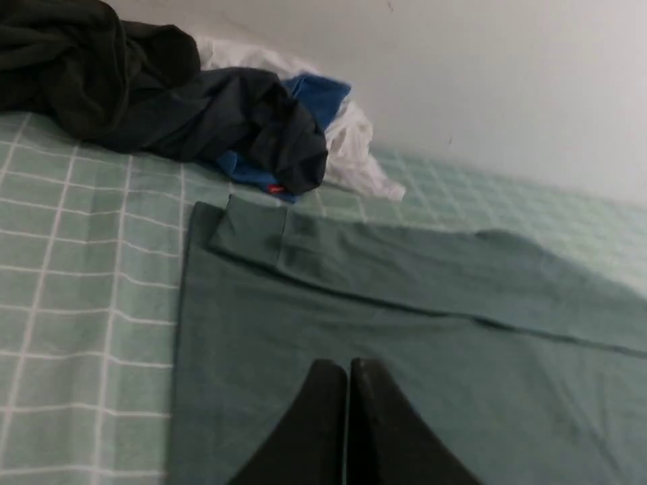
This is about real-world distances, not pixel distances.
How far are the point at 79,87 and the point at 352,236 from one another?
284 millimetres

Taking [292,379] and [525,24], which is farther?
[525,24]

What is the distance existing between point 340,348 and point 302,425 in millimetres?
374

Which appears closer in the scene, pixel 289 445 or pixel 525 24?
pixel 289 445

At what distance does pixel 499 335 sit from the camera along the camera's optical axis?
532mm

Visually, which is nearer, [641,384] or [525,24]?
[641,384]

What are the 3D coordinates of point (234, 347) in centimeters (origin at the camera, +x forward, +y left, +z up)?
(42.4, 6.2, -7.3)

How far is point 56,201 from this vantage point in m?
0.501

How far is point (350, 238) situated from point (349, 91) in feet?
0.743

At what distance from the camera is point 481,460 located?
1.326ft

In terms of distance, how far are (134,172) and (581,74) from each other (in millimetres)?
602

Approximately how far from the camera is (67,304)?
0.412m

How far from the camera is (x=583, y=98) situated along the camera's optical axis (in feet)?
2.773

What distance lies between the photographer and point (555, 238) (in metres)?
0.763

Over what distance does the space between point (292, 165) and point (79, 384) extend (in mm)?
331

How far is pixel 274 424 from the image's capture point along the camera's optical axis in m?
0.381

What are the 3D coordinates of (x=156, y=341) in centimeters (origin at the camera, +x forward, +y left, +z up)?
(41.0, 11.2, -6.7)

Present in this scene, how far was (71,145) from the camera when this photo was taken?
22.66 inches

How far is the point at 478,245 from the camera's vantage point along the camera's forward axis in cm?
66.2

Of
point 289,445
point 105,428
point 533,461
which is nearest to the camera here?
point 289,445

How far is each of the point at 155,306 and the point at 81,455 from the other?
130 mm

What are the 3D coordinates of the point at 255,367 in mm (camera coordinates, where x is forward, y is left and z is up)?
(416, 47, -86)

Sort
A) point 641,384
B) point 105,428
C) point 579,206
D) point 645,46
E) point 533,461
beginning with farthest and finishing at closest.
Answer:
point 579,206 → point 645,46 → point 641,384 → point 533,461 → point 105,428
